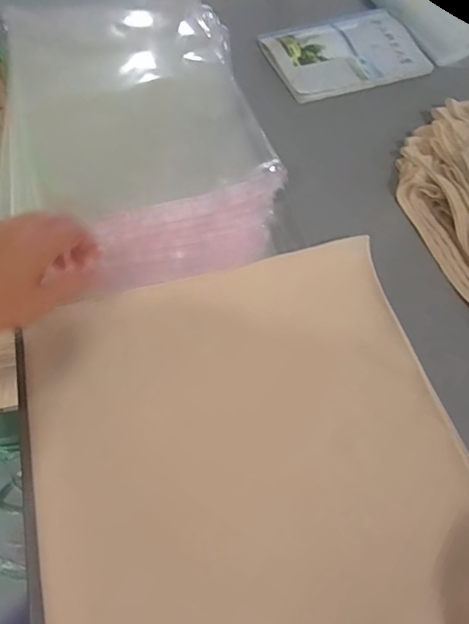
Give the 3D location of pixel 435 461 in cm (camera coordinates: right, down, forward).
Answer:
(16.6, 12.4, 38.0)

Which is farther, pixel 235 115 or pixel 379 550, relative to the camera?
pixel 235 115

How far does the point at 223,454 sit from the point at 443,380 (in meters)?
0.277

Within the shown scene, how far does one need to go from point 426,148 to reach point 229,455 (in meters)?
0.414

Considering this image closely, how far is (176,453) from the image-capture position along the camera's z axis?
37.6cm

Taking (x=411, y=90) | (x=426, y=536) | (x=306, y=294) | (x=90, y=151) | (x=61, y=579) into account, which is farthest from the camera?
(x=411, y=90)

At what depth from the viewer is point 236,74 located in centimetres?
59.8

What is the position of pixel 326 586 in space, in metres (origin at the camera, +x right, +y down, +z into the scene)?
(0.069, 0.207, 0.345)

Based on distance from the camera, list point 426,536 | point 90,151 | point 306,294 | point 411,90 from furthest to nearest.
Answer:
point 411,90, point 90,151, point 306,294, point 426,536

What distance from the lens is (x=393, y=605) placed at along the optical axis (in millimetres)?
334

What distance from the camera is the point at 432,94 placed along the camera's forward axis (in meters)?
0.609

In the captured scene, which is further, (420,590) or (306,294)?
(306,294)

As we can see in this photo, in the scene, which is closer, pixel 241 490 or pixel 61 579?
pixel 61 579

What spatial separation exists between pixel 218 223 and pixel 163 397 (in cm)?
19.5

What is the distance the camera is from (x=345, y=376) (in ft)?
1.392

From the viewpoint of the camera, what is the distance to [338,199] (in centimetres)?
56.0

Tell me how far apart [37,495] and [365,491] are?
0.261 m

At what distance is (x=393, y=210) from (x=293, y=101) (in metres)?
0.192

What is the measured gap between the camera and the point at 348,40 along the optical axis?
2.092 ft

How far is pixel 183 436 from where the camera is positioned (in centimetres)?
38.3

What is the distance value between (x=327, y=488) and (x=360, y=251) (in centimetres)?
23.1

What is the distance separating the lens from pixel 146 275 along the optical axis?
0.453 meters

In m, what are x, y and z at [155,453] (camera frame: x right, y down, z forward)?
(-0.065, 0.116, 0.372)
